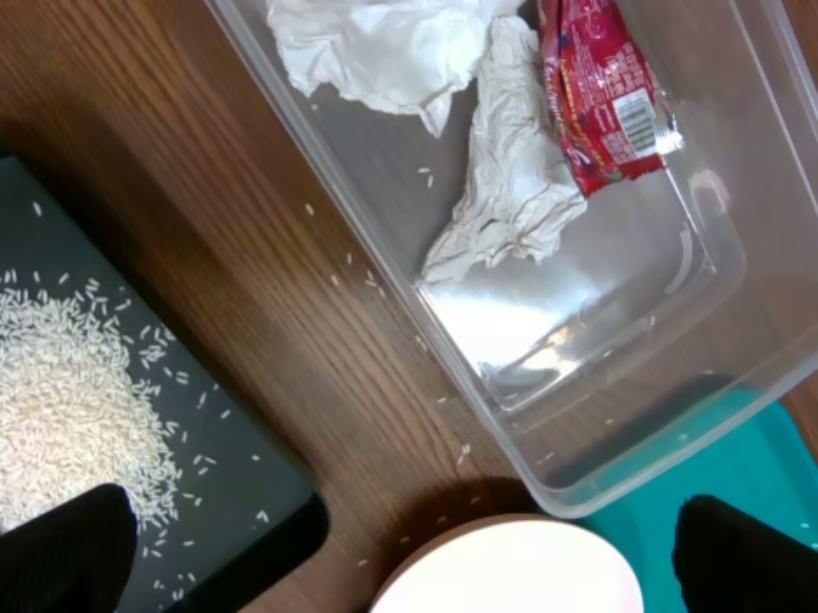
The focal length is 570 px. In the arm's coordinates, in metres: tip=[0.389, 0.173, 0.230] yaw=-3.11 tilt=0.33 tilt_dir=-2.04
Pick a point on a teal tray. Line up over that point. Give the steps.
Teal tray: pixel (773, 472)
Going straight down, the gripper lands at: (340, 305)
Offset right in the picture ≈ 0.289 m
Offset up in the picture ≈ -0.119 m
Picture right, in the arm's axes = (cos(yaw), sin(yaw)) = (cos(-3.11), sin(-3.11)) = (-1.000, -0.032)
Picture up, in the arm's axes = (-sin(yaw), cos(yaw)) = (0.032, -1.000)
Move = offset right · picture right + offset up · picture up = 0.289 · (-1.000, -0.032) + (-0.119) · (0.032, -1.000) = (-0.293, 0.110) m
Target = tip + move = (0.389, 0.173) + (-0.293, 0.110) = (0.096, 0.283) m
Length of the move = √((-0.293)² + 0.110²) = 0.313 m
Lined up to begin with (within 0.02 m)? 0.313 ≥ 0.02, so no
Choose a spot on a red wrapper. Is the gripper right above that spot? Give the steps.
Red wrapper: pixel (598, 95)
Going straight down, the gripper lands at: (340, 305)
Offset right in the picture ≈ 0.127 m
Offset up in the picture ≈ 0.110 m
Picture right, in the arm's axes = (cos(yaw), sin(yaw)) = (cos(-3.11), sin(-3.11)) = (-1.000, -0.032)
Picture up, in the arm's axes = (-sin(yaw), cos(yaw)) = (0.032, -1.000)
Move = offset right · picture right + offset up · picture up = 0.127 · (-1.000, -0.032) + 0.110 · (0.032, -1.000) = (-0.123, -0.114) m
Target = tip + move = (0.389, 0.173) + (-0.123, -0.114) = (0.266, 0.059) m
Length of the move = √((-0.123)² + (-0.114)²) = 0.168 m
Lined up (within 0.02 m)? 0.168 ≥ 0.02, so no
